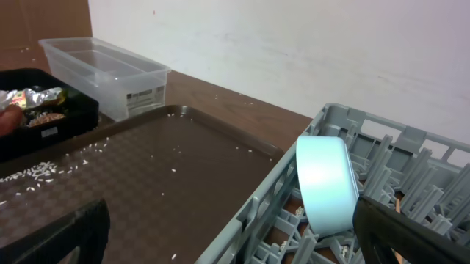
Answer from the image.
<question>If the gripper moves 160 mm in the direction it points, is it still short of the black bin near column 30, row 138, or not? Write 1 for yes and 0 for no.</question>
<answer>1</answer>
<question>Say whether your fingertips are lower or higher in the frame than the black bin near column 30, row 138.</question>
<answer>In the frame, the fingertips appear lower than the black bin near column 30, row 138.</answer>
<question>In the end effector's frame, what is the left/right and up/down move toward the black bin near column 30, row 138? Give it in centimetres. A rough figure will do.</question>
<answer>Aligning the claw with the black bin near column 30, row 138 in the gripper's frame takes 30 cm left and 9 cm down.</answer>
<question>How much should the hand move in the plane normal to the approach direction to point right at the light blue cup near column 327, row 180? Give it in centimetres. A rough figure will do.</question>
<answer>The in-plane displacement from the gripper axis to the light blue cup near column 327, row 180 amounts to 9 cm right and 7 cm down.</answer>
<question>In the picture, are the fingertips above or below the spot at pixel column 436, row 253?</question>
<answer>The fingertips appear above the spot at pixel column 436, row 253 in the picture.</answer>
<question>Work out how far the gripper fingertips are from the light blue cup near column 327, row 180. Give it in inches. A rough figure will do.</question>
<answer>I'd put it at 6 in.</answer>
